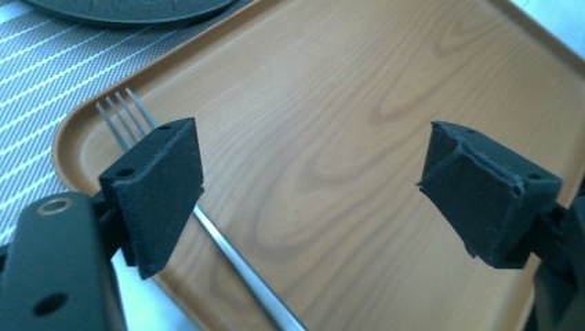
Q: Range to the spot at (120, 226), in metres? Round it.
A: 0.07 m
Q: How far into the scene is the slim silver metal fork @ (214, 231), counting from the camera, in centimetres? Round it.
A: 16 cm
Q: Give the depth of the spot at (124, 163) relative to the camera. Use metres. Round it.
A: 0.08 m
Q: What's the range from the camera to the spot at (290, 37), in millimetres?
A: 224 mm
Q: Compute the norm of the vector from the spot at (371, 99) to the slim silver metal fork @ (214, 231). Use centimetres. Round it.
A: 14 cm
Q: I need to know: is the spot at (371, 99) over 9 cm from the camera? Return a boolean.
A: true
